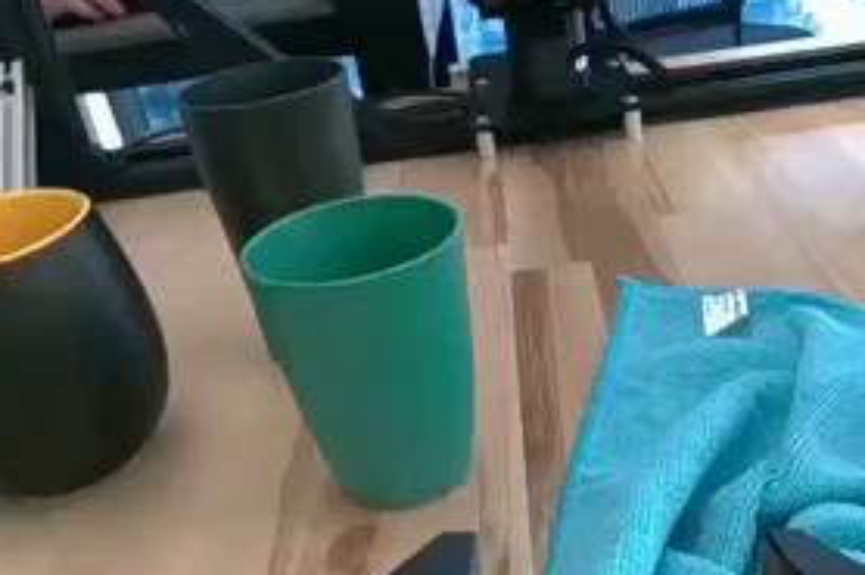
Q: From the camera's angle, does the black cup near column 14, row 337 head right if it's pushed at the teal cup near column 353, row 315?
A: yes
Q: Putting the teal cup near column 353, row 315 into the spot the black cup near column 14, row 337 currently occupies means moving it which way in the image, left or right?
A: left
